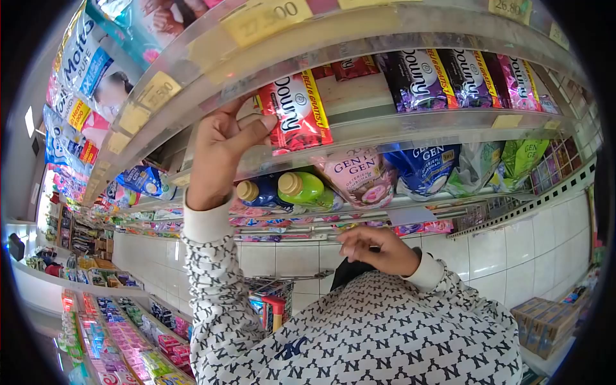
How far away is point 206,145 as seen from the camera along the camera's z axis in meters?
0.172

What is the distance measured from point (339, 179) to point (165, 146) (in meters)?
0.683

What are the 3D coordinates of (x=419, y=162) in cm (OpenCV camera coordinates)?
(19.7, -5.8, 30.7)

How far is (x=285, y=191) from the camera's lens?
345 millimetres

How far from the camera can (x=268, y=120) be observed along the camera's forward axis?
193 millimetres

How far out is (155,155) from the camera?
585 millimetres

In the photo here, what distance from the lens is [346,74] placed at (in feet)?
0.872

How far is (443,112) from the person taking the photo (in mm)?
166

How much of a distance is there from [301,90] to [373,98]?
11.4cm

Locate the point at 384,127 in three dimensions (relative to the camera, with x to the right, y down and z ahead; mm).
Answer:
(91, -80, 213)

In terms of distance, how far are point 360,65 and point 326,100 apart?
0.284ft

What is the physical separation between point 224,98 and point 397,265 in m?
0.311

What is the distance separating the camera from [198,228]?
8.46 inches

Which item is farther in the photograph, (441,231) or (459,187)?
(441,231)

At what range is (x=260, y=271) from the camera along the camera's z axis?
148.7cm

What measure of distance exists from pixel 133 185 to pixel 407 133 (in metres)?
0.646

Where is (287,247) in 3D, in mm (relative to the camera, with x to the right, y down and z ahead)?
(-164, 421, 1540)

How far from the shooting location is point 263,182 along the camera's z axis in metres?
0.426

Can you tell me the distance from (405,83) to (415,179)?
21.2 cm
